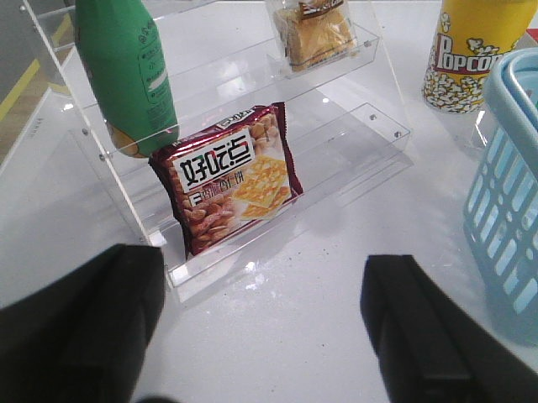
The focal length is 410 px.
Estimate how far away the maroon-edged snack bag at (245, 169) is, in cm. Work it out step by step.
True size ≈ 13.6 cm
Edges: (171, 204), (289, 150)
Apparent size = √((289 - 171)² + (204 - 150)²) = 130 px
Distance from the camera = focal length · true size / apparent size = 410 · 13.6 / 130 = 42.9 cm
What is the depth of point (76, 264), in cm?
43.7
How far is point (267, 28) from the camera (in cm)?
76.9
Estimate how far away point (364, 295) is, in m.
0.109
